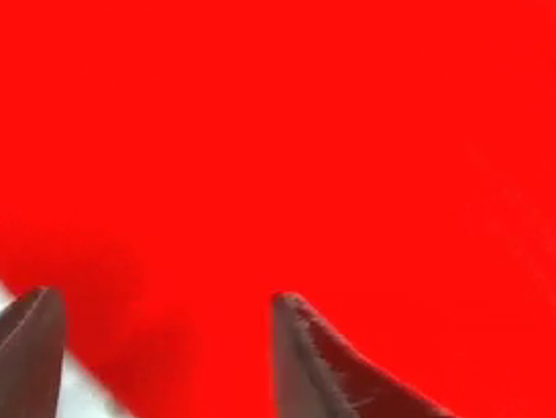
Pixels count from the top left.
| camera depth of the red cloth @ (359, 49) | 0.20 m |
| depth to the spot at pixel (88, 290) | 0.18 m |
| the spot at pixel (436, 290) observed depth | 0.21 m |
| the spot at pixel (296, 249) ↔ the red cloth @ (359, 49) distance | 0.05 m |
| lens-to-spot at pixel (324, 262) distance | 0.20 m |
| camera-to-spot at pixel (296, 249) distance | 0.20 m |
